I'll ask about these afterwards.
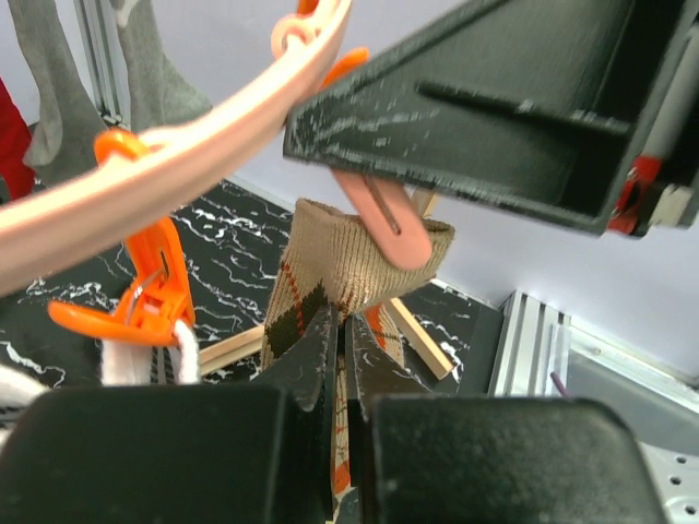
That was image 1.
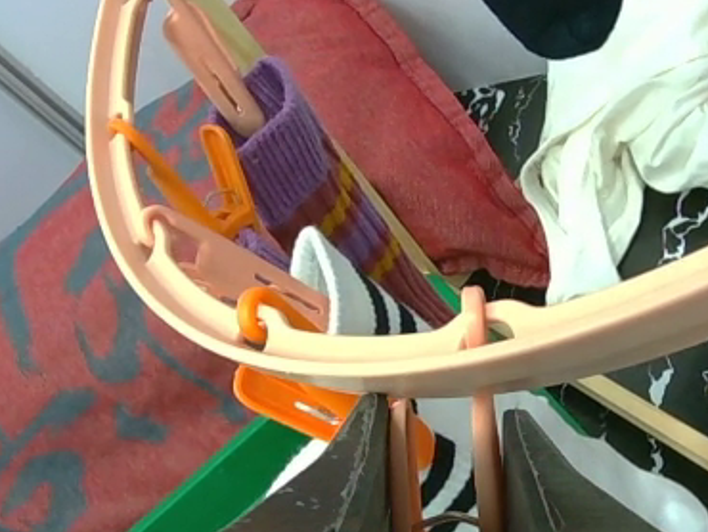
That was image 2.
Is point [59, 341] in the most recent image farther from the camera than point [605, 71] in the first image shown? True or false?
True
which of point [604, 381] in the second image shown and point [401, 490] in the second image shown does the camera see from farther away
point [604, 381] in the second image shown
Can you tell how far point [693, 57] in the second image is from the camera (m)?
0.529
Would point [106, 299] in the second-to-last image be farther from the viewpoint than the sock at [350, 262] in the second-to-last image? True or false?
True
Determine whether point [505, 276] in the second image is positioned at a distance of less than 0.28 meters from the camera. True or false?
False
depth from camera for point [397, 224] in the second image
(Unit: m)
0.576
